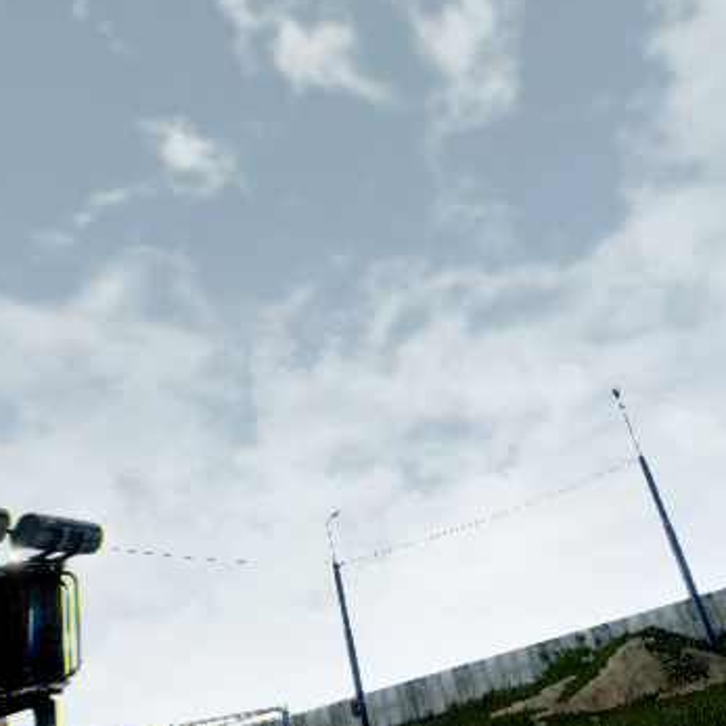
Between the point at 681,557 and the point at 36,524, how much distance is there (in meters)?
19.4

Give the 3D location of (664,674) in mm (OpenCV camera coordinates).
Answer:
(8286, 8582, 16717)

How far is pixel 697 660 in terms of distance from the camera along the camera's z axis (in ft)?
55.7

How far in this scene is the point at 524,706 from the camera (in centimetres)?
1841

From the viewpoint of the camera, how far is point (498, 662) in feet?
153

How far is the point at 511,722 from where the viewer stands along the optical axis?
16092mm

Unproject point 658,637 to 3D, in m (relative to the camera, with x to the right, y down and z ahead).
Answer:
(9.46, 8.79, 19.62)

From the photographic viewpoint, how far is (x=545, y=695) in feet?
61.1

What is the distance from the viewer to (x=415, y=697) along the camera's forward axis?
160 feet

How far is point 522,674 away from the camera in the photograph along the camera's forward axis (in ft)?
149

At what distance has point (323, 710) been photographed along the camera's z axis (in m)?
52.0

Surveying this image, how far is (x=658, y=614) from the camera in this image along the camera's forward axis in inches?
1669

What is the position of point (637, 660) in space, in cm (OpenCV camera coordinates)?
(783, 850, 1751)
